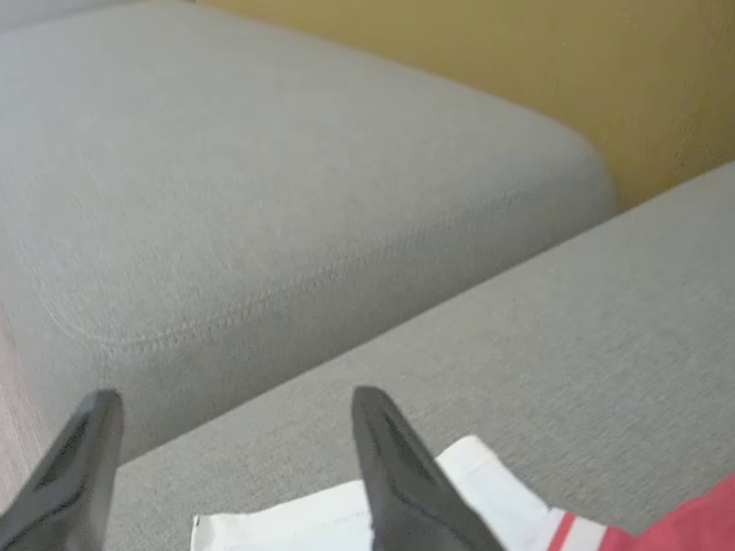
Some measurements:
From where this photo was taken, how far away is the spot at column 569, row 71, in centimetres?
Roughly 71.1 cm
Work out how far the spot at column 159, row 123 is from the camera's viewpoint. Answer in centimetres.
Roughly 61.5 cm
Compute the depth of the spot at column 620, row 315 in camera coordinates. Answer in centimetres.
Roughly 34.7 cm
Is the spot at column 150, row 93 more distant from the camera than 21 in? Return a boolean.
True
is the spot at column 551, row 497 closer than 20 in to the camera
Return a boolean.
True
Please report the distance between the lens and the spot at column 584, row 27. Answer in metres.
Roughly 0.686 m
